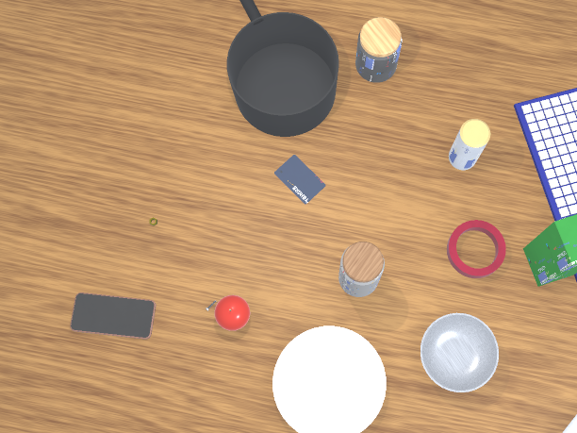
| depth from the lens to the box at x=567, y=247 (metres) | 1.25 |
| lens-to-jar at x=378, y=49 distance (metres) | 1.43 |
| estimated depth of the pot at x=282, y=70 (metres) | 1.56 |
